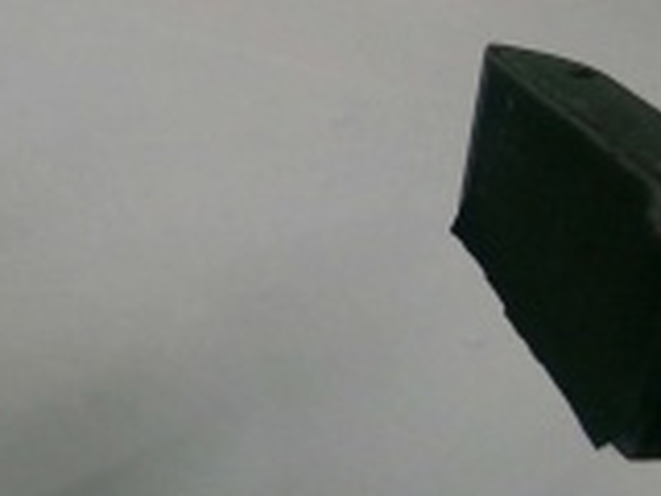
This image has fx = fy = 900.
Along the viewing direction, how far away is the sheet seen at (204, 270)? Use centimetres. Roughly is fine.
16 cm
how far away is the spot at pixel (2, 155) from the camera in this shot
Use centimetres. Roughly is fine.
16 cm
Identify whichever of the spot at pixel (398, 47) and the spot at pixel (328, 390) lies farther from the camera.
the spot at pixel (398, 47)
How far away from the viewer does the spot at pixel (229, 357) sit? Use centimetres. Roughly is fine.
15 cm
